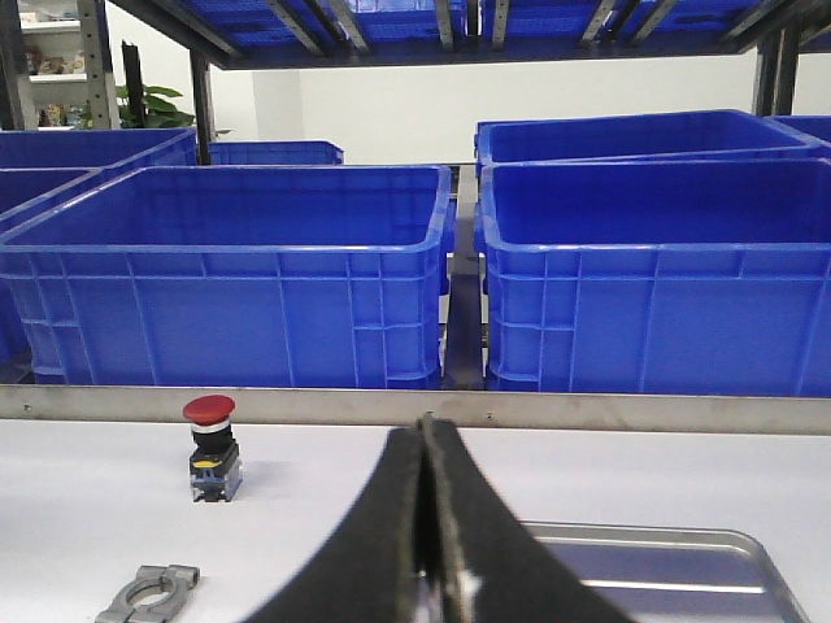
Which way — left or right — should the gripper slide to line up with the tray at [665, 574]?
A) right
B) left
A
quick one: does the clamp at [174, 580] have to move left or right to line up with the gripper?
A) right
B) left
A
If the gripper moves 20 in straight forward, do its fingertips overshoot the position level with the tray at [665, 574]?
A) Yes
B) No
A
